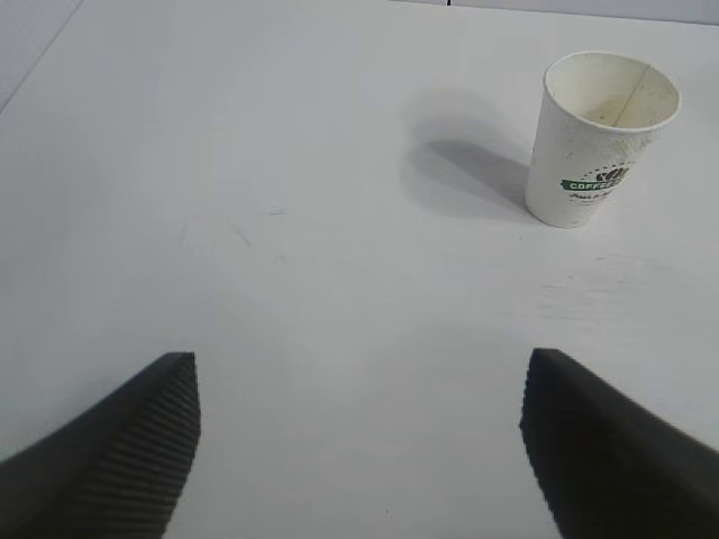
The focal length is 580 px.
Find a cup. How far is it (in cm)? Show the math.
Location: (608, 103)
Edges: (526, 197), (638, 61)
Span in pixels = √((638 − 526)² + (197 − 61)²) = 176 px
Real span ≈ 12.5 cm
Distance = focal length × real span ÷ span in pixels = 580 × 12.5 ÷ 176 = 41.2 cm
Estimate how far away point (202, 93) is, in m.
0.558
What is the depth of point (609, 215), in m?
0.478
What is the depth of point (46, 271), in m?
0.434
